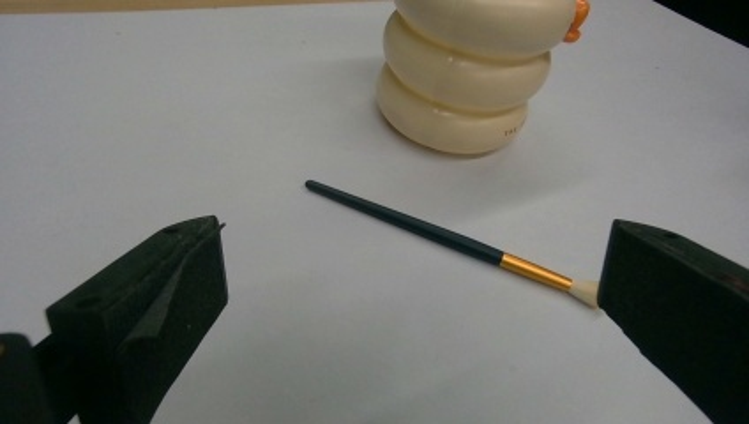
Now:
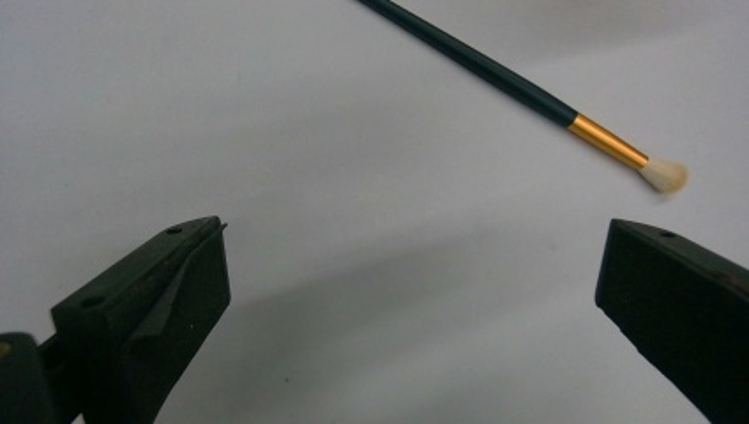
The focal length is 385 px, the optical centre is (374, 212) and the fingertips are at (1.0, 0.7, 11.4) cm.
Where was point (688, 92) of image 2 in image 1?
[588, 227]
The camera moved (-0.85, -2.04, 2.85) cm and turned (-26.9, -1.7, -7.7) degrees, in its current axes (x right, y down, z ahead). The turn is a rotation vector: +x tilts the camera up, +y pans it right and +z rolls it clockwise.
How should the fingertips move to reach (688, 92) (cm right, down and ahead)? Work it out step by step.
Same point in image 1: (588, 227)
Lens distortion: small
With the camera's turn undone = (588, 227) rotated by (26.9, 1.7, 7.7) degrees = (630, 69)
Parallax in x = 630 - 688 = -58 px
Pixels from centre = 630 - 374 = 256 px
Depth = (focal length * move right - pixels from centre * move ahead) / parallax = (385 * (-0.85) - 256 * 2.85) / (-58) = (-327.25 - 729.6) / (-58) = -1056.85 / (-58) = 18.2 cm
Right of the camera: about 15.0 cm
Down from the camera: about -5.8 cm
Offset = (right, down, depth) - fingertips = (15.0, -5.8, 18.2) - (1.0, 0.7, 11.4) = (14.0, -6.5, 6.8) cm
Between the fingers? no
